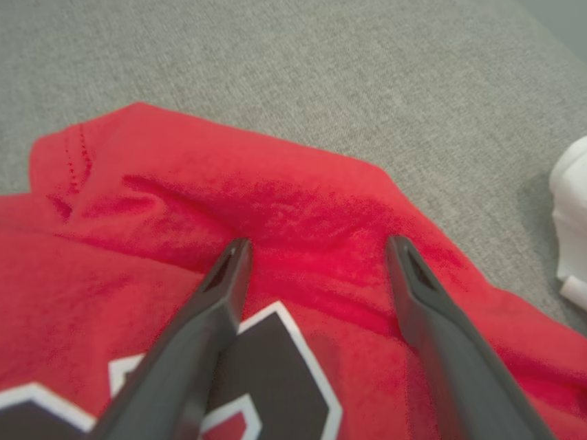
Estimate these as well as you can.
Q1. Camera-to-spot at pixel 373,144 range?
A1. Approx. 0.151 metres.

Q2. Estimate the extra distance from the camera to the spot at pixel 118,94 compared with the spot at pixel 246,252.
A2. Approx. 0.048 metres.

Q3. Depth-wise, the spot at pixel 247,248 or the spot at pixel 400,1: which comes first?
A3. The spot at pixel 247,248.

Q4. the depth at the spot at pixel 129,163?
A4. Approx. 0.104 metres.

